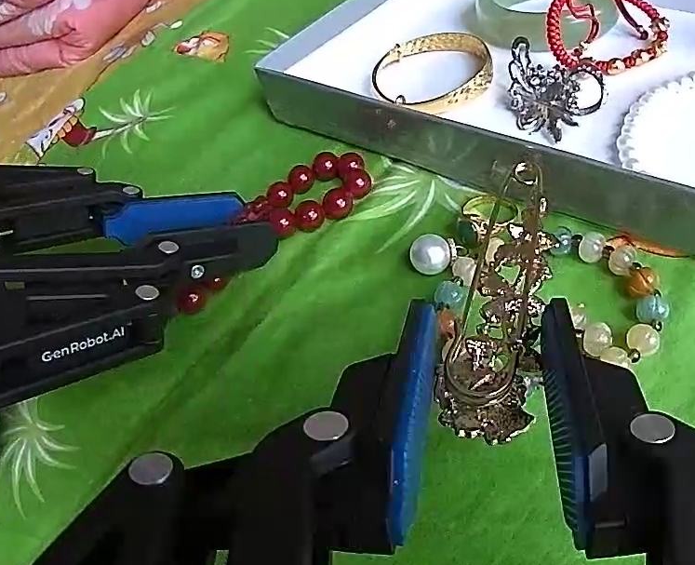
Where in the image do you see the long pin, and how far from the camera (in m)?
x=497, y=309, 0.12m
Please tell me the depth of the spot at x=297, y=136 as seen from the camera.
Approximately 0.27m.
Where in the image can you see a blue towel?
I can't spot any blue towel.
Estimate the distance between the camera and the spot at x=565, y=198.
Depth: 0.18m.
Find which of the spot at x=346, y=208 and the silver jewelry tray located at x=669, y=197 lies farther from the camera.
The spot at x=346, y=208 is the farther one.
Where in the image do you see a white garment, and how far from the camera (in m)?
I can't see the white garment here.
